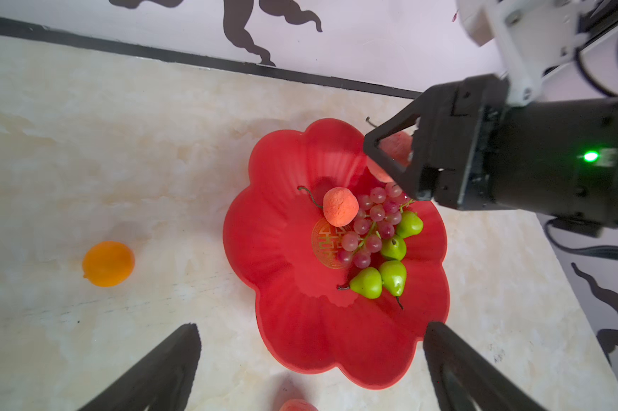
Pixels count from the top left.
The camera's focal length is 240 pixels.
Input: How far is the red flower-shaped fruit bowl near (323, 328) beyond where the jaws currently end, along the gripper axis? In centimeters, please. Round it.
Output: 9 cm.
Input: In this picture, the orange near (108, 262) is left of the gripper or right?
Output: Left, no doubt.
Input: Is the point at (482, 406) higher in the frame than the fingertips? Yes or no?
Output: No.
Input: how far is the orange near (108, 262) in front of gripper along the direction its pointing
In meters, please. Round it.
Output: 0.08 m along the approach axis.
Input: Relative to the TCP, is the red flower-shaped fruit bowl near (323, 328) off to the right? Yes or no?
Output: yes
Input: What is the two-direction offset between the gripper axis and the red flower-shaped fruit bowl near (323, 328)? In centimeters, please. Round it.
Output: The gripper should go 2 cm to the right and 12 cm down.
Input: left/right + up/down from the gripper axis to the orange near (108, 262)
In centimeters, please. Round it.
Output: The sideways and vertical offset from the gripper's axis to the orange near (108, 262) is 15 cm to the left and 3 cm down.
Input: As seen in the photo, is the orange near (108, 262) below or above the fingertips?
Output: In the photo, the orange near (108, 262) is above the fingertips.
